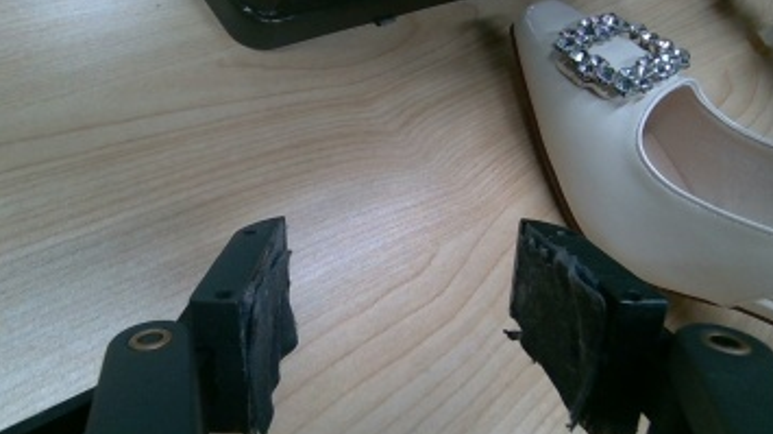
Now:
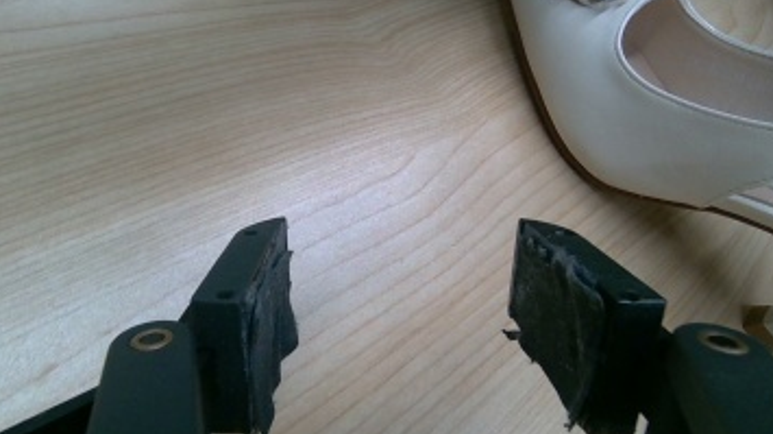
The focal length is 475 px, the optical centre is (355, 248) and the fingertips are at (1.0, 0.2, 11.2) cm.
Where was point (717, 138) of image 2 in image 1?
[744, 245]
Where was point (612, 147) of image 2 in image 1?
[632, 238]
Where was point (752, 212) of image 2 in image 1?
out of view
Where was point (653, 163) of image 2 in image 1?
[674, 259]
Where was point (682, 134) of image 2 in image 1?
[707, 237]
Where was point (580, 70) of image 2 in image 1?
[600, 164]
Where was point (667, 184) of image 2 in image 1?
[688, 280]
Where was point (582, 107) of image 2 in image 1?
[602, 200]
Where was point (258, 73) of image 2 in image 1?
[277, 170]
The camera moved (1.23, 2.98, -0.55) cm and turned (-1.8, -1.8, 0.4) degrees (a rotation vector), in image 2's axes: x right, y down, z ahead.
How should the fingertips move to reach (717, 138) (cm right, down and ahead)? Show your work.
In image 1: (744, 245)
Lens distortion: small
Without the rotation = (744, 245) rotated by (1.8, 1.8, -0.4) degrees = (770, 227)
Shift in y = 227 - 138 = 89 px
Pixels from centre = 227 - 248 = -21 px
Depth = (focal length * move down - pixels from centre * move ahead) / shift = (475 * 2.98 - (-21) * (-0.55)) / 89 = (1415.5 - 11.55) / 89 = 1403.95 / 89 = 15.8 cm
Right of the camera ~ 12.2 cm
Down from the camera ~ -3.7 cm
From the fingertips = (right, down, depth) - fingertips = (12.2, -3.7, 15.8) - (1.0, 0.2, 11.2) = (11.2, -3.9, 4.6) cm
Between the fingers? no
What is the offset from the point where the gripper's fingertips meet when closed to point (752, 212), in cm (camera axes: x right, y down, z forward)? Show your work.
In image 1: out of view, so can't triangulate
Depth ~ 16.2 cm
Right of the camera ~ 13.7 cm
Down from the camera ~ -1.3 cm
From the fingertips = (right, down, depth) - fingertips = (13.7, -1.3, 16.2) - (1.0, 0.2, 11.2) = (12.7, -1.5, 5.0) cm
Between the fingers? no
